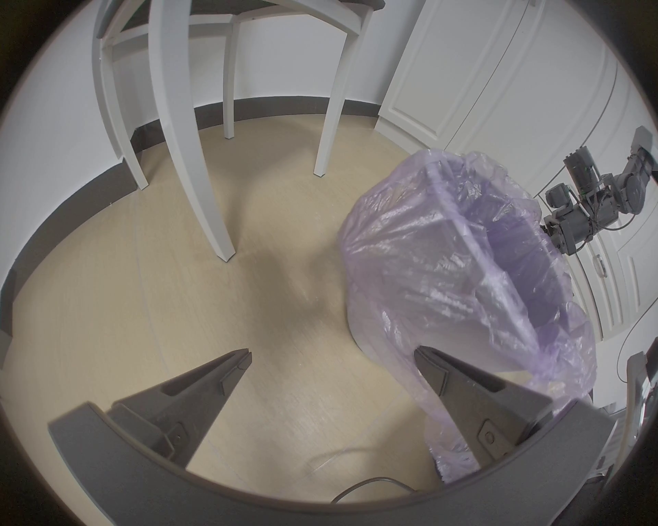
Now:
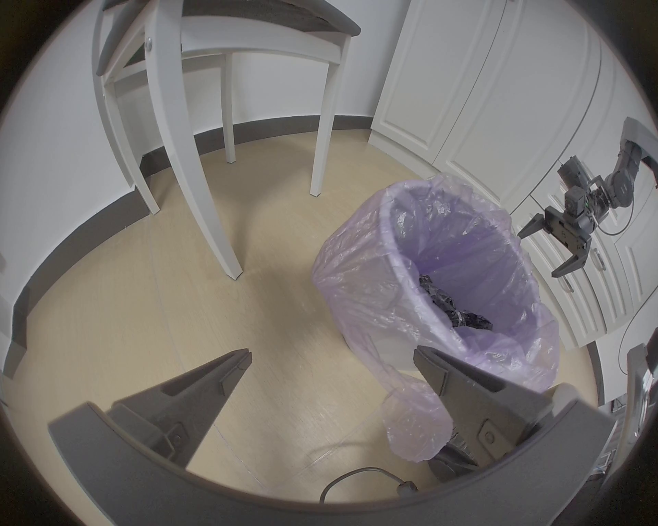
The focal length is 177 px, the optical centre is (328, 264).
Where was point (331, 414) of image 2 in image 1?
[335, 419]
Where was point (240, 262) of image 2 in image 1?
[233, 242]
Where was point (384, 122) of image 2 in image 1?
[393, 109]
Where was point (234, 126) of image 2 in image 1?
[235, 102]
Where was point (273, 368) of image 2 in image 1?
[268, 366]
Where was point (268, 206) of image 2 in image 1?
[267, 183]
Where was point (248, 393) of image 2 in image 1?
[239, 394]
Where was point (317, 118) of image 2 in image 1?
[324, 98]
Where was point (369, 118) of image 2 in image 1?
[376, 105]
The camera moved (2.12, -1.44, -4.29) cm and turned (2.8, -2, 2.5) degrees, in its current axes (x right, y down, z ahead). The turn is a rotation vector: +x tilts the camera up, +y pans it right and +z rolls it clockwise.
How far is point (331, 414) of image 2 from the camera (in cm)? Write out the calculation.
Same point in image 1: (335, 419)
Lens distortion: too large to triangulate
Estimated depth ≈ 23.7 cm
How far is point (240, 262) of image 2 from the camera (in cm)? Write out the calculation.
Same point in image 1: (233, 242)
Lens distortion: too large to triangulate
Estimated depth ≈ 35.6 cm
